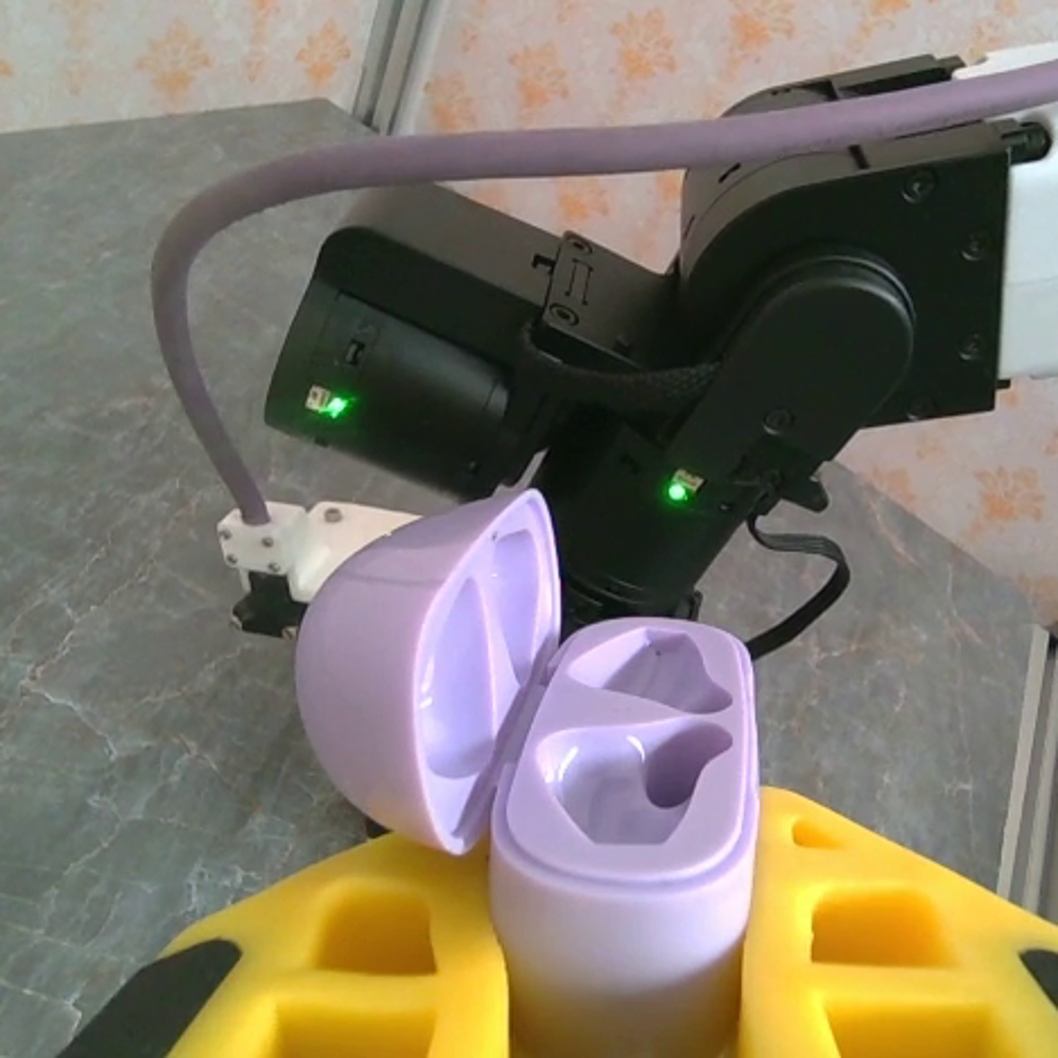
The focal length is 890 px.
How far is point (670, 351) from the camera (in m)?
0.210
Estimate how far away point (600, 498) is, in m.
0.226
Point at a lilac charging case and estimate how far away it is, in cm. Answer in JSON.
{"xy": [602, 751], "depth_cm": 7.5}
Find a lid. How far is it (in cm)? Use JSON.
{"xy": [430, 627], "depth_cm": 6.5}
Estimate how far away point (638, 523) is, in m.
0.226
